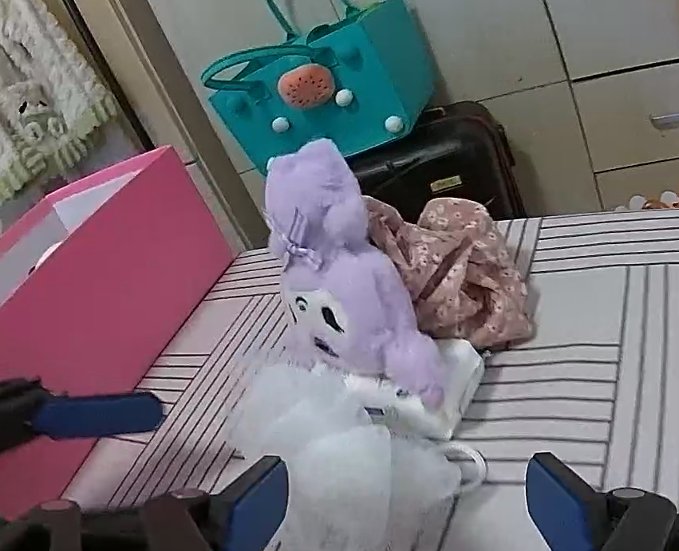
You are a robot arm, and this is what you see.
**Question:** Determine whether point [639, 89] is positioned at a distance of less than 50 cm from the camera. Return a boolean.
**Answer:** false

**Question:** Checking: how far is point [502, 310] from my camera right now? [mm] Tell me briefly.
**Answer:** Point [502, 310] appears at a camera distance of 259 mm.

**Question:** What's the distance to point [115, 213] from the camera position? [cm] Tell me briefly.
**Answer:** The range from the camera to point [115, 213] is 39.4 cm.

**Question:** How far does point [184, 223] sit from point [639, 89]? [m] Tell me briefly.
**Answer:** distance from point [639, 89] to point [184, 223] is roughly 0.842 m

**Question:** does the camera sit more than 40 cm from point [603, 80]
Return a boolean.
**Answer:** true

